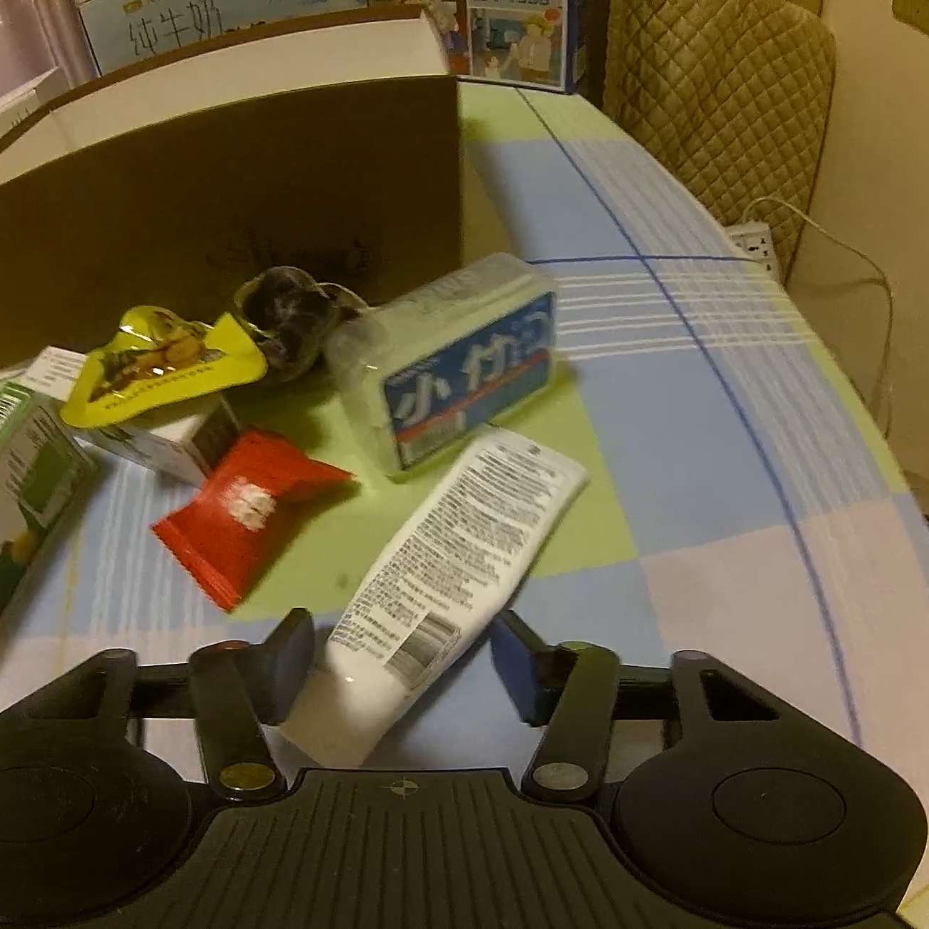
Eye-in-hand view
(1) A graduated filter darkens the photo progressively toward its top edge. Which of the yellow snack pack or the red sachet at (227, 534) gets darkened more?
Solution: the yellow snack pack
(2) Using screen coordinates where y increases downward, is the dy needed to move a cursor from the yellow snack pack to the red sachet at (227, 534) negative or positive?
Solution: positive
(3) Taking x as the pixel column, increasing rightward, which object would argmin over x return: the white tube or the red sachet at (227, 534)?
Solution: the red sachet
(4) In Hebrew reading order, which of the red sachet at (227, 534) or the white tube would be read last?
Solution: the red sachet
